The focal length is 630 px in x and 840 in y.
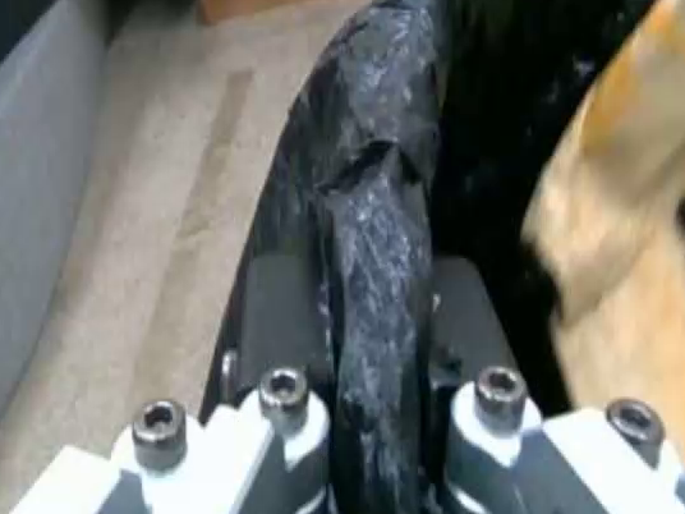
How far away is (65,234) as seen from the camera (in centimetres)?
72.5

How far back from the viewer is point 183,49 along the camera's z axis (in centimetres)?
110.6

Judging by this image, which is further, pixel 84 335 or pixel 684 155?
pixel 84 335

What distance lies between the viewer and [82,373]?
1.977 ft

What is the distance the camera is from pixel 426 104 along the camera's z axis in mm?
121

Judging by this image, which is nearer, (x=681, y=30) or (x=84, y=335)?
(x=681, y=30)

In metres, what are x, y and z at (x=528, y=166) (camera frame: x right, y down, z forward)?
(0.053, -0.020, 0.184)

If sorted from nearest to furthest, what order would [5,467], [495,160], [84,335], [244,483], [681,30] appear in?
[244,483] → [681,30] → [495,160] → [5,467] → [84,335]

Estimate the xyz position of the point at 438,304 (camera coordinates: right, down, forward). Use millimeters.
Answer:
(16, 6, 109)

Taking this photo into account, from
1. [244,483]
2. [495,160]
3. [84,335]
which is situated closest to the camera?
[244,483]

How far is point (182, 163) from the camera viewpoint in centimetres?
84.4

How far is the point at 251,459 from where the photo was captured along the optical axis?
77 mm

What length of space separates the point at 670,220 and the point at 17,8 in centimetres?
74.8

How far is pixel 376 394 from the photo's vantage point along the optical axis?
0.09 m

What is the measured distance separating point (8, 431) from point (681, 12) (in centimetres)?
59.6

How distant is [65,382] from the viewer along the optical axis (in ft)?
1.96

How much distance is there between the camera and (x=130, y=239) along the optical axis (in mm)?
743

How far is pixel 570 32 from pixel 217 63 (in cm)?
93.4

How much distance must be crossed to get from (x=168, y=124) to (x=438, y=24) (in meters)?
0.85

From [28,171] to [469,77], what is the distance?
62.8cm

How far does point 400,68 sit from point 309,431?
0.192 feet

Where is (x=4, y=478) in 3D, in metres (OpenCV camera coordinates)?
(-0.301, 0.148, 0.531)

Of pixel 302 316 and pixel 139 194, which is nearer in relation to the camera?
pixel 302 316
